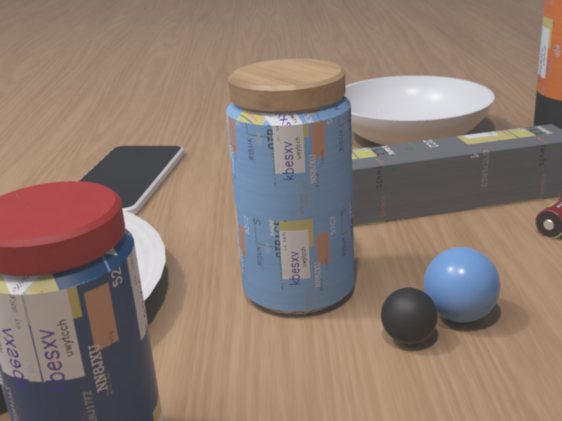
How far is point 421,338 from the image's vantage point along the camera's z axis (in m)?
0.390

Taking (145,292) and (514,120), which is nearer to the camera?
(145,292)

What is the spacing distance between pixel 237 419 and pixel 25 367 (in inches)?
4.59

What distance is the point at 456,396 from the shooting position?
0.359 meters

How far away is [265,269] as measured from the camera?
1.383ft

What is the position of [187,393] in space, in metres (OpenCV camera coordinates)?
(-0.048, 0.095, 0.374)

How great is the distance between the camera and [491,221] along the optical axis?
53.4cm

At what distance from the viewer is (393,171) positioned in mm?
527

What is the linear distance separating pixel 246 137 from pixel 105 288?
0.145m

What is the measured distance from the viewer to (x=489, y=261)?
1.328 feet

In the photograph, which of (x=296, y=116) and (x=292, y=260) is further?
(x=292, y=260)

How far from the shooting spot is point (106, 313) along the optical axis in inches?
10.87

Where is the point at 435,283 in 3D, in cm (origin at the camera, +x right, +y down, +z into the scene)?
(8.6, 4.0, 40.2)

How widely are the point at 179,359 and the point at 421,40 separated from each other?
2.761ft

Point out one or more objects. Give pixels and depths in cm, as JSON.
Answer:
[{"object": "ball", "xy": [462, 284], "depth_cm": 39.3}]

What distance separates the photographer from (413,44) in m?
1.094

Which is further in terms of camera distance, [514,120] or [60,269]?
[514,120]

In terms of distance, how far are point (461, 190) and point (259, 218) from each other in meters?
0.202
